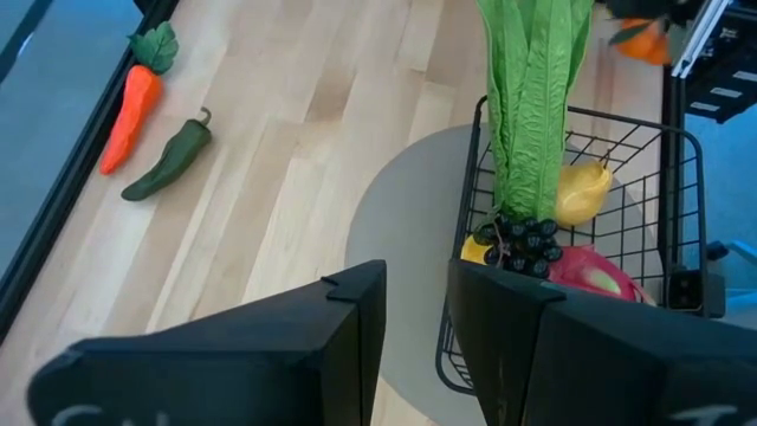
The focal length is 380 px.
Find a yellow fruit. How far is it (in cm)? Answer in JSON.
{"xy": [584, 184], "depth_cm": 41.2}
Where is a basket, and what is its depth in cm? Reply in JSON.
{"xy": [666, 195], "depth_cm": 49.8}
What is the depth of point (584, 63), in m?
0.563
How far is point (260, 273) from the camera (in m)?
0.452
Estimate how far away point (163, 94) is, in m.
0.524
